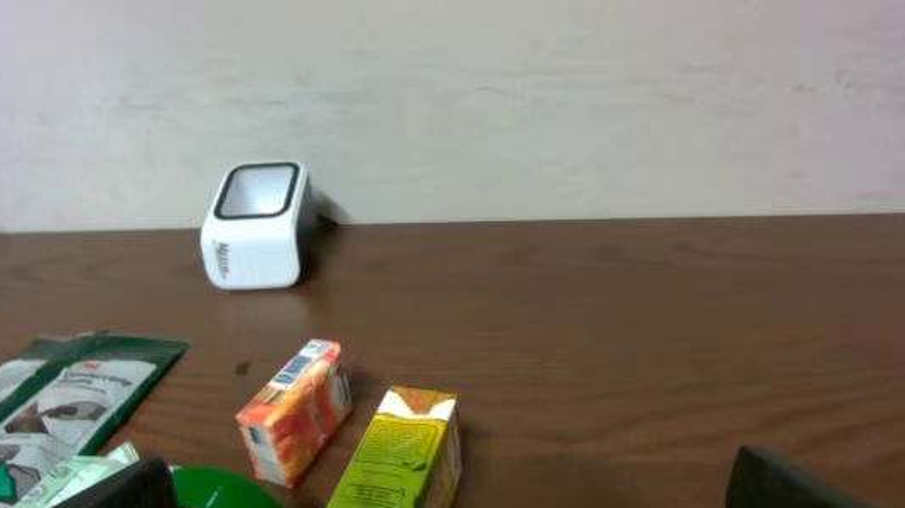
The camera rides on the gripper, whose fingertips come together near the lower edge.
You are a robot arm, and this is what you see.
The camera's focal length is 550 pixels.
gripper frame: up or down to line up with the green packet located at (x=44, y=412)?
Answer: down
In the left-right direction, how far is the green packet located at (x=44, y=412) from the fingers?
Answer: left by 26 centimetres
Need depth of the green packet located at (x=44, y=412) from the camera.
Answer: 35 centimetres
